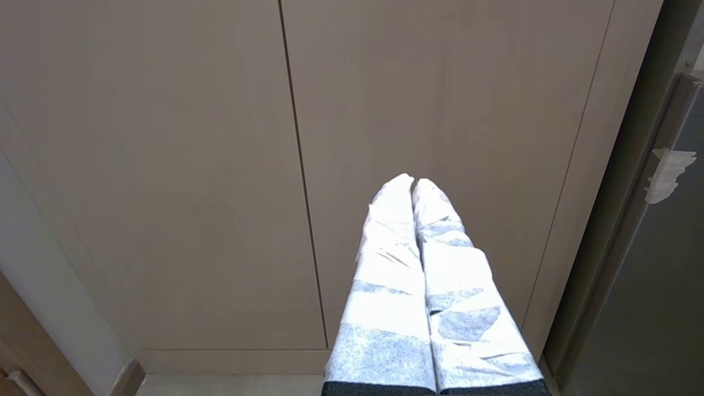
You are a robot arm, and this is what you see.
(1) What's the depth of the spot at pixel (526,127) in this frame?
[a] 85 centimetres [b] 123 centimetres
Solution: a
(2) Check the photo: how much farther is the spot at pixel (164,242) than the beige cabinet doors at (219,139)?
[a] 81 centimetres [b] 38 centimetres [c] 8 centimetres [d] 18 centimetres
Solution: d
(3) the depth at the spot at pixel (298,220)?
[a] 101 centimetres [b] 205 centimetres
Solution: a
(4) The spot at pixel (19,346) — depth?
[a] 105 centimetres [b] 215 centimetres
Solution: a
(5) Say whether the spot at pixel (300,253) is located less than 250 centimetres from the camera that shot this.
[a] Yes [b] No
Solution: a
